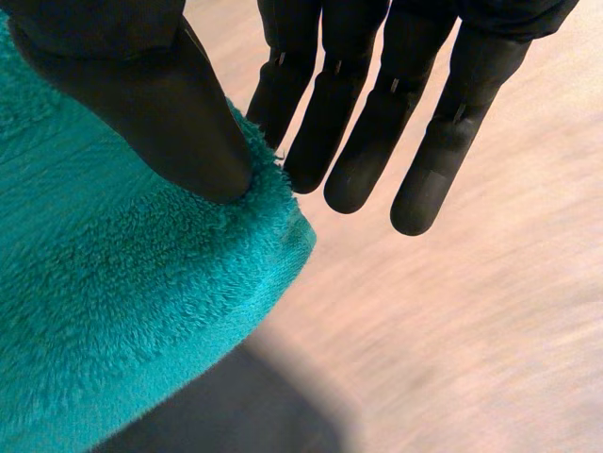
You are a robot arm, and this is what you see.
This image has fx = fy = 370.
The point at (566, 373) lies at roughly 0.574 m from the camera.
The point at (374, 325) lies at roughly 0.602 m from the camera.
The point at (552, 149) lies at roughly 0.521 m from the camera.
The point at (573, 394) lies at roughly 0.578 m from the camera.
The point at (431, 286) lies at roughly 0.578 m from the camera.
